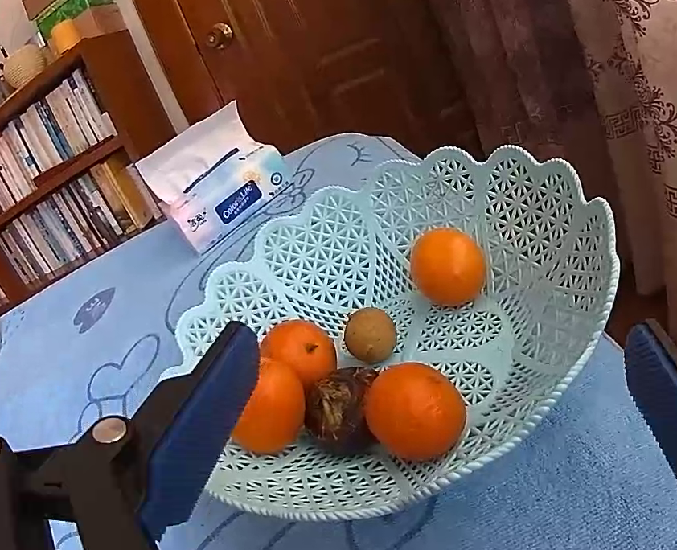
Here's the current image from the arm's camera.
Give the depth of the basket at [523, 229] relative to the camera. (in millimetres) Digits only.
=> 238
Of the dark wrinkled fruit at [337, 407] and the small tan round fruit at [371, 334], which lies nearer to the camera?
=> dark wrinkled fruit
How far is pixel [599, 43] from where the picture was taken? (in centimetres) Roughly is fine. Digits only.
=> 70
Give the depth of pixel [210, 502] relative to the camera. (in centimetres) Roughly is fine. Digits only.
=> 23
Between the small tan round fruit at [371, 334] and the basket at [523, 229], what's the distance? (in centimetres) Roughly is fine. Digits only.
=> 9
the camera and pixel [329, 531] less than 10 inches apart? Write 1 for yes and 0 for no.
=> 1
